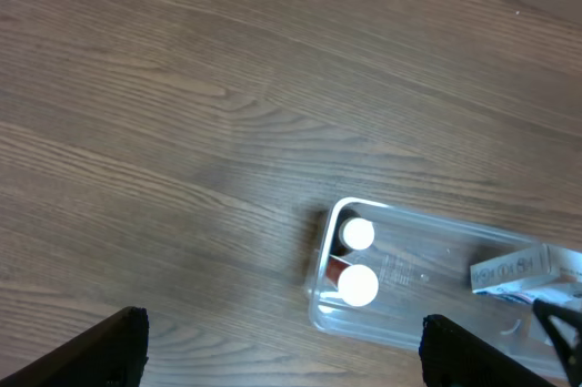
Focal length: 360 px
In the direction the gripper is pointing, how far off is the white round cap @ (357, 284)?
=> The white round cap @ (357, 284): 0.17 metres.
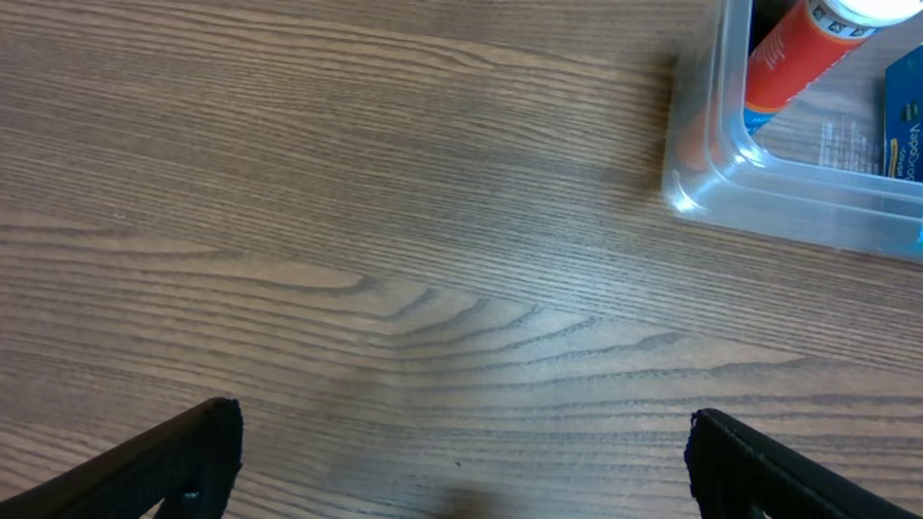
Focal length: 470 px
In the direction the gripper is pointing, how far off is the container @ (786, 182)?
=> The container @ (786, 182): 0.11 metres.
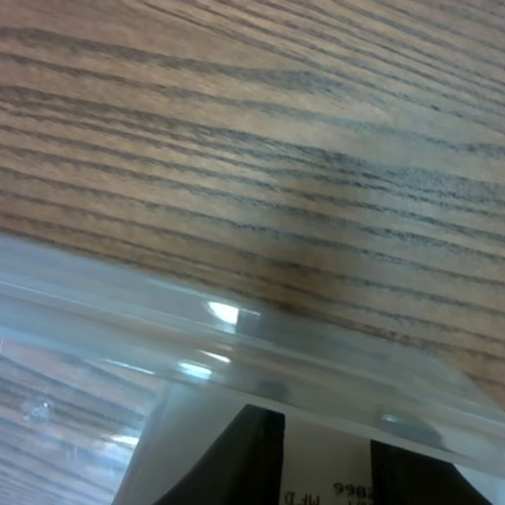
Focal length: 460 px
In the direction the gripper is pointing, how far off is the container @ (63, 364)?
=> The container @ (63, 364): 0.06 metres.
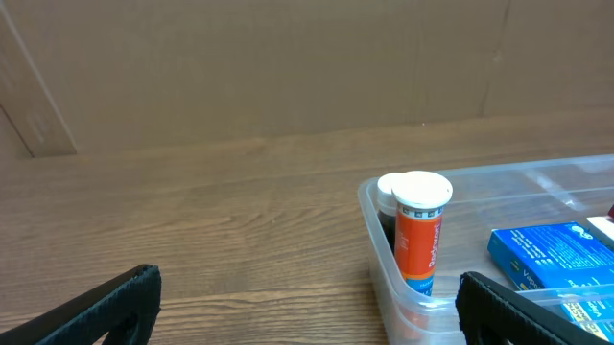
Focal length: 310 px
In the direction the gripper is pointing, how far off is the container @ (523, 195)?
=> The container @ (523, 195): 0.17 metres.
